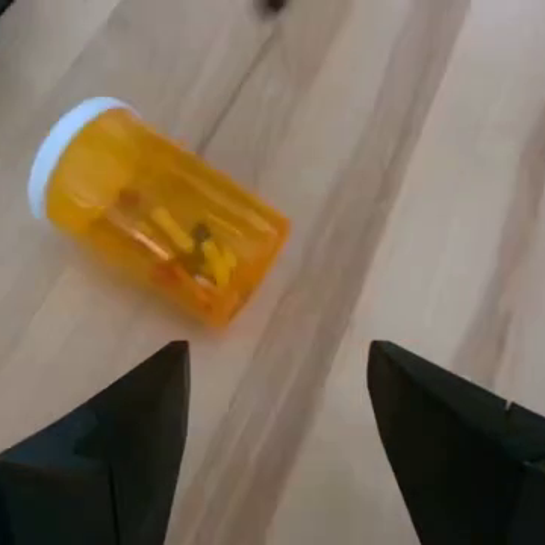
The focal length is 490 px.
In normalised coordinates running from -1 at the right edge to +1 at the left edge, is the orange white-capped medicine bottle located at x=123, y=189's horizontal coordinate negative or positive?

positive

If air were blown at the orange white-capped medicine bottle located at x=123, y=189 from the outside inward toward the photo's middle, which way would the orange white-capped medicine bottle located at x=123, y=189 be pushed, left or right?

right

